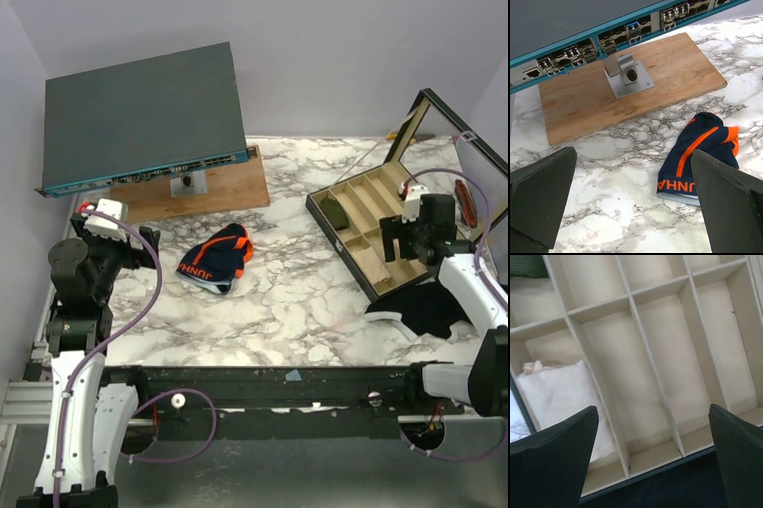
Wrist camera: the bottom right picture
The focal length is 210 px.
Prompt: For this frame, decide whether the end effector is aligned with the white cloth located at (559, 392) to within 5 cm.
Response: no

